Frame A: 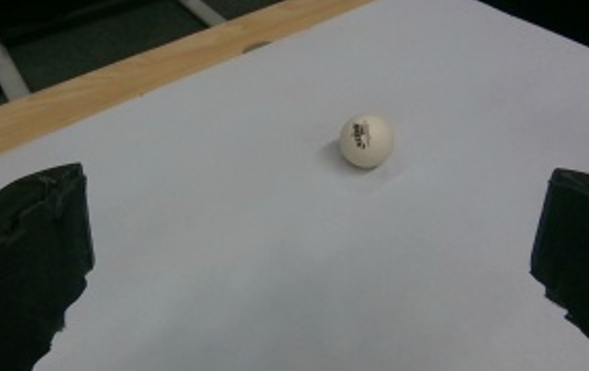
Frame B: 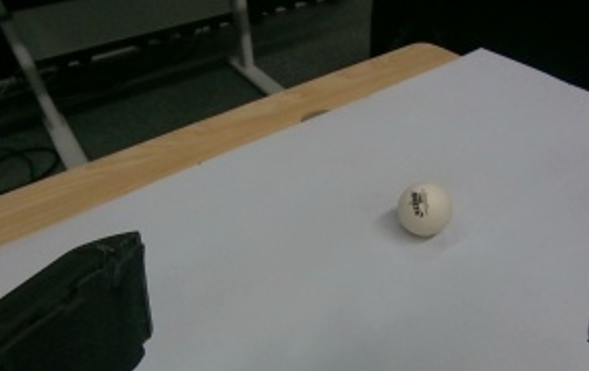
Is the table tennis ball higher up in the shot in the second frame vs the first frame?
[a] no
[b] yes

a

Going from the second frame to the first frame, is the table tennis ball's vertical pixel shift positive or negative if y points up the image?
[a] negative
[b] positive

b

